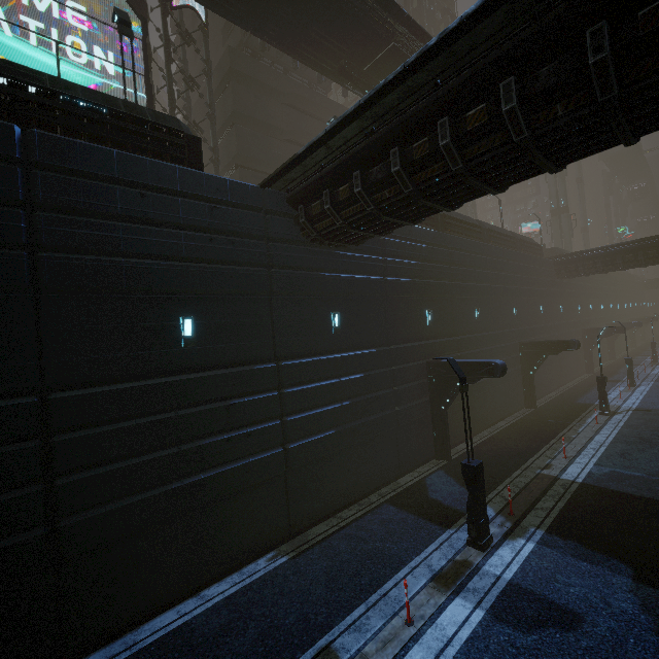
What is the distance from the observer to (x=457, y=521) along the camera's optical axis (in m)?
11.2

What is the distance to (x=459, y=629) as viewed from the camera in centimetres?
724

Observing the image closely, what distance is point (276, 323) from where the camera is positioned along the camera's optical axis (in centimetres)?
1138

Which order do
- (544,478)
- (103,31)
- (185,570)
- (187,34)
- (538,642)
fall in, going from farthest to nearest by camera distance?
(187,34)
(103,31)
(544,478)
(185,570)
(538,642)

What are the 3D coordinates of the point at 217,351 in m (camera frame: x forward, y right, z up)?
(9.98, -3.38, -0.67)

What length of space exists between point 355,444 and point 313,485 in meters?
2.42

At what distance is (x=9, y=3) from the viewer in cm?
1522

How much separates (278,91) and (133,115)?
20282 mm

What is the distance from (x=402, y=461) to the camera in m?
15.2

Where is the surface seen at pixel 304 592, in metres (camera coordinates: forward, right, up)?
(8.68, -0.66, -6.93)

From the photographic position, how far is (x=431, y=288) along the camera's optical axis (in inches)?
687

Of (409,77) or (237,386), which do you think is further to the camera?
(237,386)

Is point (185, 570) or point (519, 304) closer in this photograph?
point (185, 570)

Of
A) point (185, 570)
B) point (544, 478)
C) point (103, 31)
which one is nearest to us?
point (185, 570)

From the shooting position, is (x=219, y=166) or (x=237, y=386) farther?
(x=219, y=166)

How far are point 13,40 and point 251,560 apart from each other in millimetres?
24342

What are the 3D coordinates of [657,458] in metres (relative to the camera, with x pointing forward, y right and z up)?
(14.51, 14.44, -5.69)

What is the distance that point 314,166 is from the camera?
1054 centimetres

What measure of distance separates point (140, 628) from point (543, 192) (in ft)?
271

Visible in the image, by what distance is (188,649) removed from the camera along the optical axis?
24.1ft

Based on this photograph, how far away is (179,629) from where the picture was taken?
25.8 feet

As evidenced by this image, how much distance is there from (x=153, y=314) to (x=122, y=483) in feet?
13.9

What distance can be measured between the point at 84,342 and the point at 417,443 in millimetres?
14042
